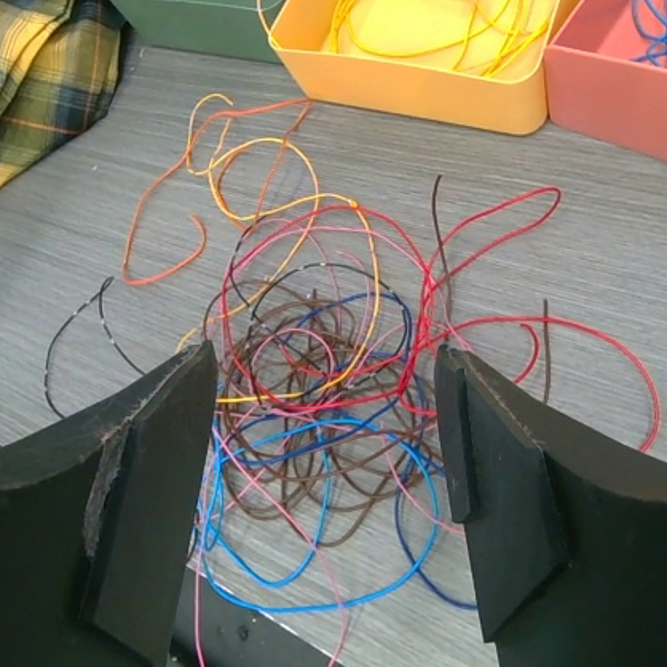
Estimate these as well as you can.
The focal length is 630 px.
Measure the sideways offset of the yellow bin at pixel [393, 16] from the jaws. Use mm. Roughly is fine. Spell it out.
Right: forty-two millimetres

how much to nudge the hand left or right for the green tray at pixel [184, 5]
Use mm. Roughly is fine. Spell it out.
Left: one hundred twelve millimetres

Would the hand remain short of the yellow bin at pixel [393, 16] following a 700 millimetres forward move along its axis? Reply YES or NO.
NO

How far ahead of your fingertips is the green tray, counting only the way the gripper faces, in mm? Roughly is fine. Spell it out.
Three hundred seventy-three millimetres

